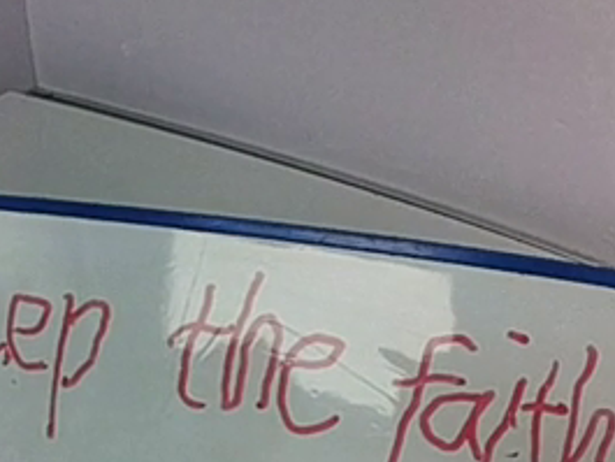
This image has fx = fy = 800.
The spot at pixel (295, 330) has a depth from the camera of 26.2 centimeters.
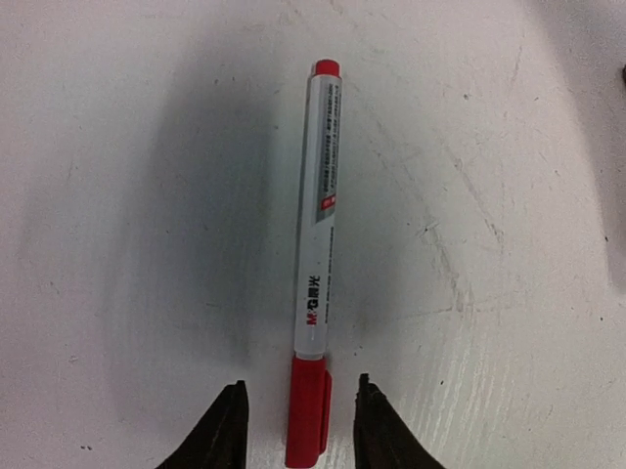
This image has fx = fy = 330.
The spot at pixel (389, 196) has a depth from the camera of 12.0 centimeters.
